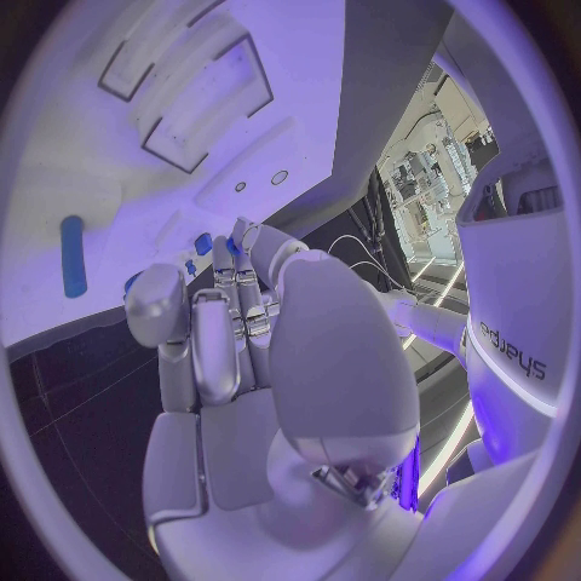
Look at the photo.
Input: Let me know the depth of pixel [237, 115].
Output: It's 72mm away.
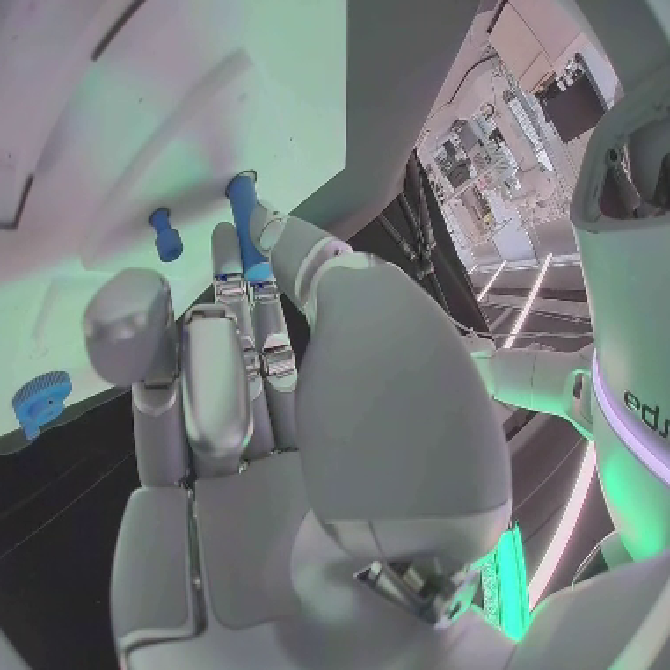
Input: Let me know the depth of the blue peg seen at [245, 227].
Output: It's 115mm away.
